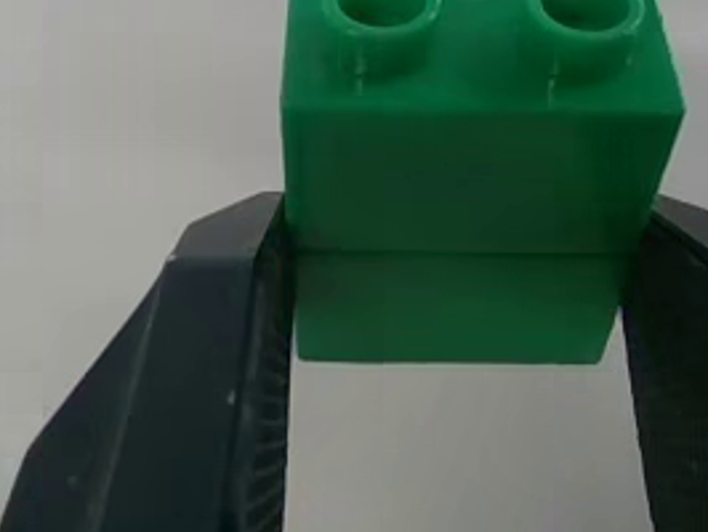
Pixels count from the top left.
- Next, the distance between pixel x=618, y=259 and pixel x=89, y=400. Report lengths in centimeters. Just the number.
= 4.9
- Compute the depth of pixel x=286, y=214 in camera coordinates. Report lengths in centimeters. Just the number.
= 9.4
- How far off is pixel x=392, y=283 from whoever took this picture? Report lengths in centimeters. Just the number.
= 9.8
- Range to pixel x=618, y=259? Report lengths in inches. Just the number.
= 3.7
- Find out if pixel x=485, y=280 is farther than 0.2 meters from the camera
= no
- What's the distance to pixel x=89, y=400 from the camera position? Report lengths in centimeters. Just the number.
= 7.0
